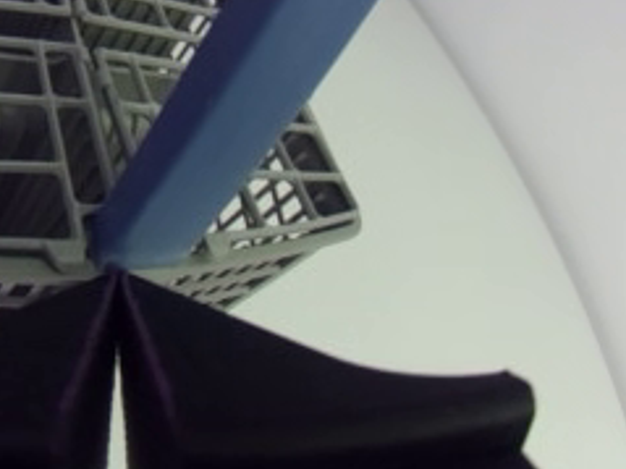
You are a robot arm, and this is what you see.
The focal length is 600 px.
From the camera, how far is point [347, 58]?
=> 19.3 in
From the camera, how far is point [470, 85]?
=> 25.8 in
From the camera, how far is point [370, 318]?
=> 13.5 in
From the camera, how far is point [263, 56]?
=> 3.5 in
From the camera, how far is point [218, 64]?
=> 3.6 in
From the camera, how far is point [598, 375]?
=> 20.5 in
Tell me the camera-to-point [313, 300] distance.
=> 12.6 in
